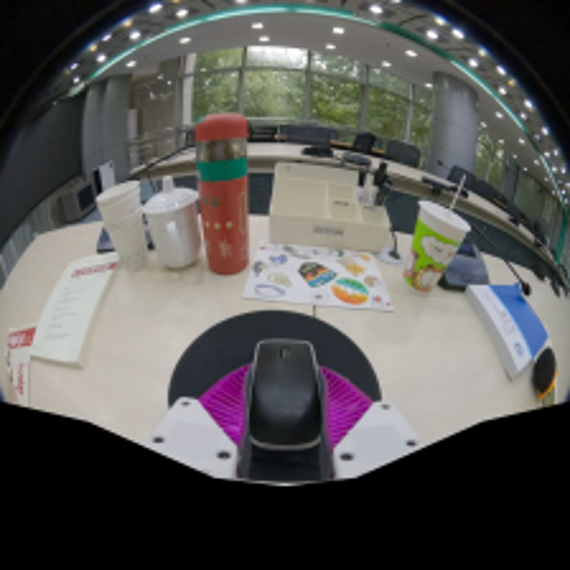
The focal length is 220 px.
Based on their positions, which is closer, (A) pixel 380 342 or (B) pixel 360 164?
(A) pixel 380 342

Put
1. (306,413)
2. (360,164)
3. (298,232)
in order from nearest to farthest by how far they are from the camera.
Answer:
(306,413)
(298,232)
(360,164)

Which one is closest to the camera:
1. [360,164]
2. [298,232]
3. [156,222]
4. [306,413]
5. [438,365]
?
[306,413]

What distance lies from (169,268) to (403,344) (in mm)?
365

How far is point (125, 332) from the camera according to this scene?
0.228 metres

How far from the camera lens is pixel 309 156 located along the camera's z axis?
1244 mm

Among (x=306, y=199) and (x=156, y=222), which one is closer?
(x=156, y=222)

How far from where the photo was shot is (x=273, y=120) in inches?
148.98

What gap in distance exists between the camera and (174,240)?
0.260m

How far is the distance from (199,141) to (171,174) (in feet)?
4.784

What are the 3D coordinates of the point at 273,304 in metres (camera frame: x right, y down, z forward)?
(-0.015, 0.025, 0.287)

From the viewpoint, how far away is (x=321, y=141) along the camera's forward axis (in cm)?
192.3

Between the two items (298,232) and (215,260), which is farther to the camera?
(298,232)

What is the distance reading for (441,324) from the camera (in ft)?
0.886

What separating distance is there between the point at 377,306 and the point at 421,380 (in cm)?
12.2

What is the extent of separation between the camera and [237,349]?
0.226 metres

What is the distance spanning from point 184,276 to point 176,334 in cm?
11.2

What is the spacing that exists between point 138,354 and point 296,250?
0.294m

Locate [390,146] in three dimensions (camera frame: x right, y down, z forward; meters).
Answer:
(1.370, -1.797, 2.238)

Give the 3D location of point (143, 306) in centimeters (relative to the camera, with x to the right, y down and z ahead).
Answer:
(-19.8, 3.1, 26.5)

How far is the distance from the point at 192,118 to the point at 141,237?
5179mm

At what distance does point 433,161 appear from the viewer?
9.252 feet

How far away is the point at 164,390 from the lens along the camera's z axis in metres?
0.182
